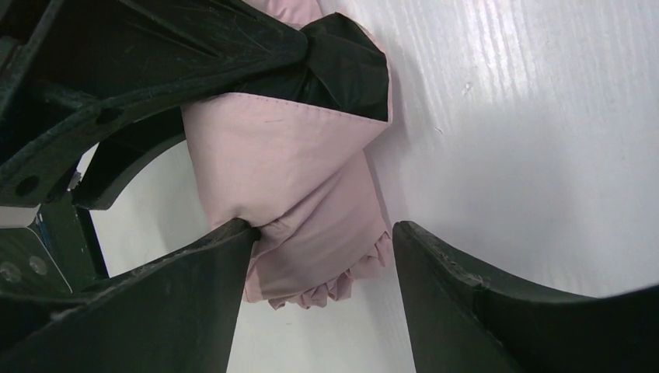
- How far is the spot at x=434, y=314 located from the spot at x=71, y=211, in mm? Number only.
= 350
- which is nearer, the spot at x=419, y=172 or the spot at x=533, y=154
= spot at x=533, y=154
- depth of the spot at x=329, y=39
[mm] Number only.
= 138
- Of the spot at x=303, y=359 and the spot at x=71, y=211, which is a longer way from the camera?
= spot at x=71, y=211
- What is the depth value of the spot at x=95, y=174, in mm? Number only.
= 158
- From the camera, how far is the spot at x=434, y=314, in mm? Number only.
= 96
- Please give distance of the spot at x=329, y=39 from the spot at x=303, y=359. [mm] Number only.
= 195
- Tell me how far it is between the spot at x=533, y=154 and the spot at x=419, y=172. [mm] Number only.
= 51
